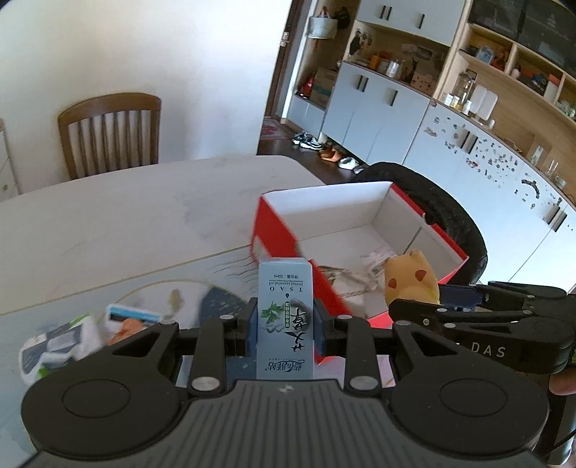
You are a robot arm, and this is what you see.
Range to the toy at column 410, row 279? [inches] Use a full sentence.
The depth of the toy at column 410, row 279 is 7.9 in.
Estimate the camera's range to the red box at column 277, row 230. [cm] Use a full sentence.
In this image, the depth of the red box at column 277, row 230 is roughly 32.7 cm.
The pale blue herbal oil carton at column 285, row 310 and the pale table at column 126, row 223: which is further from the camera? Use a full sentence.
Of the pale blue herbal oil carton at column 285, row 310 and the pale table at column 126, row 223, the more remote from the camera is the pale table.
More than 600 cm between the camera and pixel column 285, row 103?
nope
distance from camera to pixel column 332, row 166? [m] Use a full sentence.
The camera sees pixel column 332, row 166 at a depth of 2.499 m.
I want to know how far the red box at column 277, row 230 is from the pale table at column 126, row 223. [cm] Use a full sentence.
The distance separating the red box at column 277, row 230 and the pale table at column 126, row 223 is roughly 26.7 cm.
